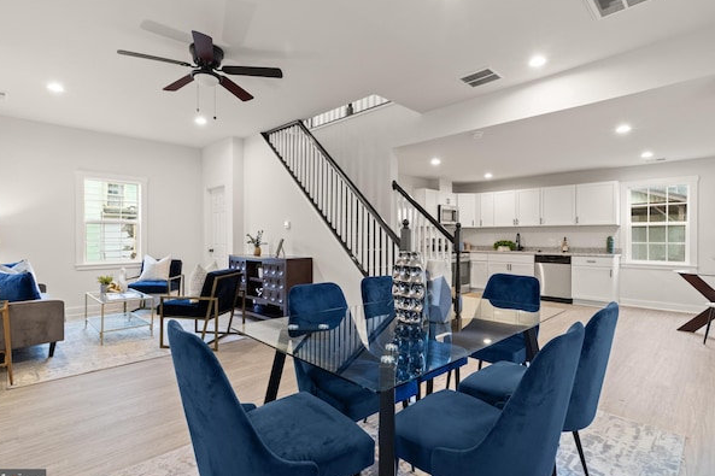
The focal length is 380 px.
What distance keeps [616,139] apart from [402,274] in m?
4.26

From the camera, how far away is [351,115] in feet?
17.9

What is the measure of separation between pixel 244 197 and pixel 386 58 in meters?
3.81

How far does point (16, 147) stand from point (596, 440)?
23.6ft

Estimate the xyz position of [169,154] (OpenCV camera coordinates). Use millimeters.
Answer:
(-3344, -1476, 6614)

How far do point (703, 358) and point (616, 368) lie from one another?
1.04m

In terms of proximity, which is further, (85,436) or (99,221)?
(99,221)

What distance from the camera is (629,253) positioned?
6810mm

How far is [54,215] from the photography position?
5.43 metres

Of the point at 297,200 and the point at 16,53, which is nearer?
the point at 16,53

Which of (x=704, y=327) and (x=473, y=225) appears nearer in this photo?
(x=704, y=327)

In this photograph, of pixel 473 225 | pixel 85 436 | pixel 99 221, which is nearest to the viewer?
pixel 85 436

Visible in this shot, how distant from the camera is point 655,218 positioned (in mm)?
6580

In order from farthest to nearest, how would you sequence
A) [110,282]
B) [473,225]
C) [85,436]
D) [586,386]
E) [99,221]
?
[473,225]
[99,221]
[110,282]
[85,436]
[586,386]

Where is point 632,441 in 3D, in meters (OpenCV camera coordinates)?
(1.62, 1.21, 2.27)

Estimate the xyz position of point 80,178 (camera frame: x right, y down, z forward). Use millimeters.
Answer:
(-4245, -903, 5664)

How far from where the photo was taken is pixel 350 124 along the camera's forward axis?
216 inches

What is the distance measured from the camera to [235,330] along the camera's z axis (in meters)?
2.05

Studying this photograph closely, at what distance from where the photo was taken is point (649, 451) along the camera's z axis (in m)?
2.16

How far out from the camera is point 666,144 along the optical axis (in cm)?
505

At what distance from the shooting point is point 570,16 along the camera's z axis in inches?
105

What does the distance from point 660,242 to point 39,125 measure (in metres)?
9.93

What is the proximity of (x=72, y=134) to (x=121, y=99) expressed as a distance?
1.88 metres
